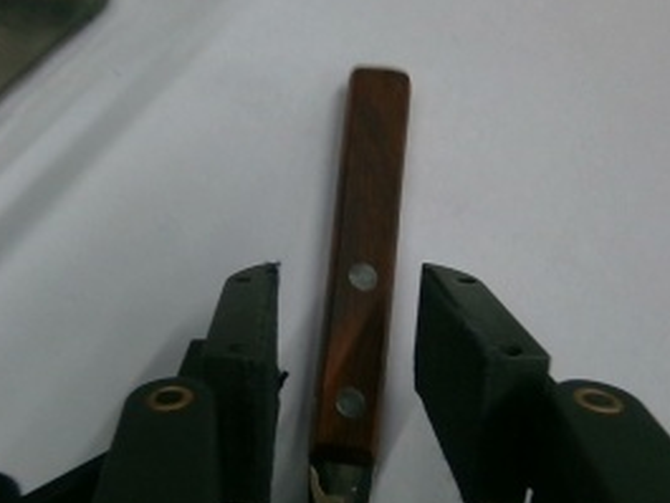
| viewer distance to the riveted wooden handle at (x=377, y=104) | 14 cm |
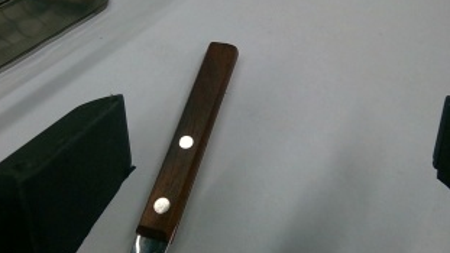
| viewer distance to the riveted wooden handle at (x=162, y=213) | 12 cm |
